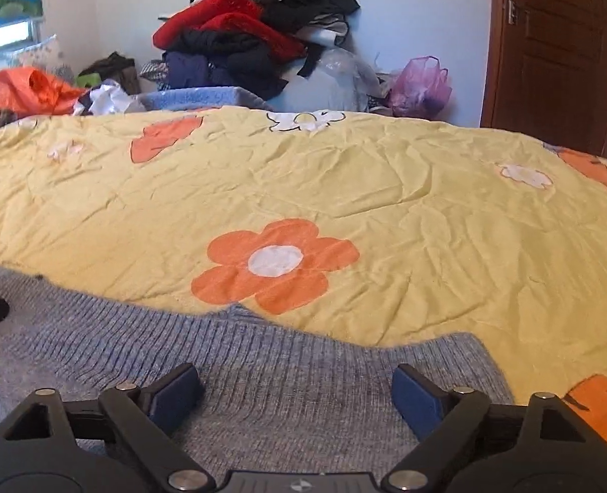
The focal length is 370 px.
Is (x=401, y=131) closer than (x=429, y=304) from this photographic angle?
No

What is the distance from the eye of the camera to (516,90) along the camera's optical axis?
67.23 inches

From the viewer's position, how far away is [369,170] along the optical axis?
337mm

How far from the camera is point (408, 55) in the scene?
6.071 feet

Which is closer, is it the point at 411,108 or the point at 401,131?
the point at 401,131

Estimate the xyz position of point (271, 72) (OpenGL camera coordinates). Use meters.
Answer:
(-0.133, 0.748, -1.477)

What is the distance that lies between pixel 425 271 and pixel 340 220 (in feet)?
0.254

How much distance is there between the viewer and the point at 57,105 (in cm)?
72.2

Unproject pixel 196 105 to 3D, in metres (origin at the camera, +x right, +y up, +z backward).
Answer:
(-0.209, 0.284, -0.687)

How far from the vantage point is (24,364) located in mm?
143

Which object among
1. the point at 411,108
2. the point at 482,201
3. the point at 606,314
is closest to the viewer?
the point at 606,314

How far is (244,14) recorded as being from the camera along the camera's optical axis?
1361 millimetres

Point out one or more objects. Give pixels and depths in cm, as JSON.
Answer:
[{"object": "quilt", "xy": [454, 248], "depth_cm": 23.2}, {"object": "sweater", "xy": [279, 374], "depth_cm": 14.5}]

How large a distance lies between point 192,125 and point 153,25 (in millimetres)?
2275

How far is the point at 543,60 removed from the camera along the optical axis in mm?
1567

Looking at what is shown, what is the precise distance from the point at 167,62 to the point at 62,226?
1454mm

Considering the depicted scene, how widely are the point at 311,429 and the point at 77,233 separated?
25.6 centimetres

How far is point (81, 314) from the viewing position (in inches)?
7.02
